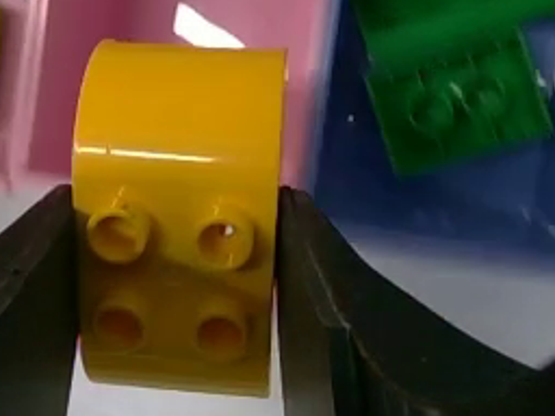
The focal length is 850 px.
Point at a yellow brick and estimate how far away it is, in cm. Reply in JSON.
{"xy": [176, 137], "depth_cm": 13.1}
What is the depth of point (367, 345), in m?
0.080
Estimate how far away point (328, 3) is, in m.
0.210
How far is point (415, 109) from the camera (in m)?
0.253
